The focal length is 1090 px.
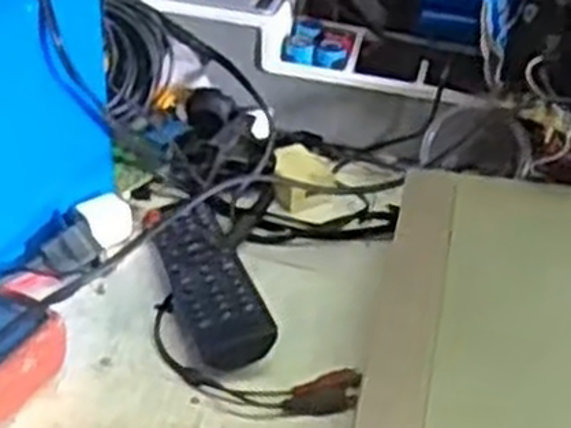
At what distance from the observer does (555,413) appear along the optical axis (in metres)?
0.512

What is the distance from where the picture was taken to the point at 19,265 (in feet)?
2.165

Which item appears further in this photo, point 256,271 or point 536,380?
point 256,271

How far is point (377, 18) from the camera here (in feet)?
2.437

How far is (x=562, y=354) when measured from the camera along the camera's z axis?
54.7 centimetres

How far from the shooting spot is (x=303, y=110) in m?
0.779

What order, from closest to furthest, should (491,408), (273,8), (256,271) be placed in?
(491,408) → (256,271) → (273,8)

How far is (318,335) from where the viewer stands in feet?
2.028

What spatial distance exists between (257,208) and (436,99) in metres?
0.145

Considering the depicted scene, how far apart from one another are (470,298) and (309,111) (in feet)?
0.814

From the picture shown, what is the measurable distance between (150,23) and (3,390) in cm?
31.9

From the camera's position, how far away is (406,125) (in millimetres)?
768

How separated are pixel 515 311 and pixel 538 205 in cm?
9.8

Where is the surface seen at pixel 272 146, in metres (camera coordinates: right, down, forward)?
(-0.009, -0.045, 0.734)

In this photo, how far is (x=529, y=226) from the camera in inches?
24.87

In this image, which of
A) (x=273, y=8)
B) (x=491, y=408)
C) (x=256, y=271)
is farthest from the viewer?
(x=273, y=8)

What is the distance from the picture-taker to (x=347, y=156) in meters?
0.793

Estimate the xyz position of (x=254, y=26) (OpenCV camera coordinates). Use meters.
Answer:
(-0.022, -0.132, 0.763)

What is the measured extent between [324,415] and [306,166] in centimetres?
21.9

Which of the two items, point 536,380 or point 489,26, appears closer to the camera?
point 536,380

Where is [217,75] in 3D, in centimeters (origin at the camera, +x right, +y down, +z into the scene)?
(-4.9, -10.0, 78.7)

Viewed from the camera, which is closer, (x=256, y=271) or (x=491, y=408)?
(x=491, y=408)

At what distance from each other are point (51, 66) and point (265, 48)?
0.614 ft
